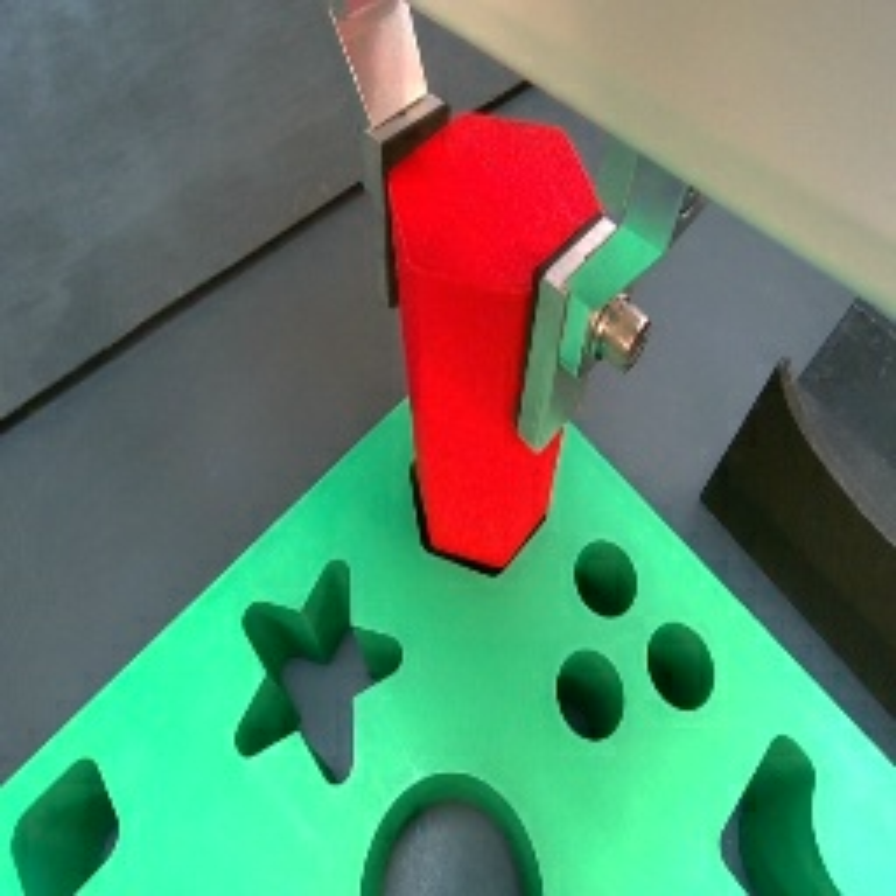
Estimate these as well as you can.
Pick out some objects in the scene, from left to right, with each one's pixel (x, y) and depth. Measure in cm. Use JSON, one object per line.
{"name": "green shape sorting board", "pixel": [607, 701], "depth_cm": 19.2}
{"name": "black curved block", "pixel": [806, 484], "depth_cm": 20.7}

